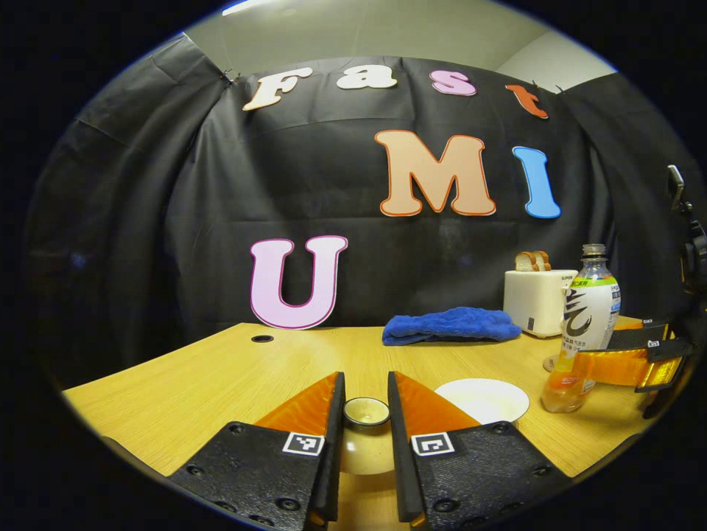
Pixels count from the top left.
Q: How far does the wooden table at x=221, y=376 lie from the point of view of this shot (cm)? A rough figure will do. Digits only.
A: 31
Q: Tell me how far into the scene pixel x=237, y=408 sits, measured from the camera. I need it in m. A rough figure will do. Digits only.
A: 0.22
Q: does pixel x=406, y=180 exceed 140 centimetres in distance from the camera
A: no
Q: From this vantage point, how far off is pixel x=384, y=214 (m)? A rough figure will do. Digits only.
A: 0.71
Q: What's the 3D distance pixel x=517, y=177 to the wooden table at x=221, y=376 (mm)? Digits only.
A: 1054
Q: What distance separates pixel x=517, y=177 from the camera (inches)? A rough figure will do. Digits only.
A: 25
